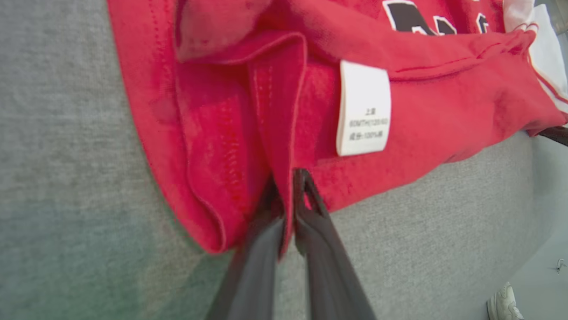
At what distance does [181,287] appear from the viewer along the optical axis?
0.260 ft

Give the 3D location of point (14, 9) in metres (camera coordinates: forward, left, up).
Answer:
(0.065, 0.072, 0.040)

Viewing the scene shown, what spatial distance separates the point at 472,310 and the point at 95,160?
0.252m

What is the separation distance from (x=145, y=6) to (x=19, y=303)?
90mm

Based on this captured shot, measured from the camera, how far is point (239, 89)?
0.294 ft

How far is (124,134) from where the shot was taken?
2.94 inches

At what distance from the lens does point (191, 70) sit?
85mm

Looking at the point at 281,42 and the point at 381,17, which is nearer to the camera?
the point at 281,42

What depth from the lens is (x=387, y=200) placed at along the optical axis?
5.15 inches

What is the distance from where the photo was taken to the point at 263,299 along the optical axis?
0.060 metres

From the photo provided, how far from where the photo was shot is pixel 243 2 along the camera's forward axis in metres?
0.069

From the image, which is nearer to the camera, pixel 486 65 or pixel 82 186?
pixel 82 186

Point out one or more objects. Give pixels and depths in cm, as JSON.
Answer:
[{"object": "red hem", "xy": [236, 155], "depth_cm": 8.9}]

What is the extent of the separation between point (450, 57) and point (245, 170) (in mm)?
132

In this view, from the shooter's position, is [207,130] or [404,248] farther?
[404,248]

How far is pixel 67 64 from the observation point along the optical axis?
2.74 inches

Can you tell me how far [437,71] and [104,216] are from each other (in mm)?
157

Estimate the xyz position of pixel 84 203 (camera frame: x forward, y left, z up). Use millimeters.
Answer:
(68, 54, -12)
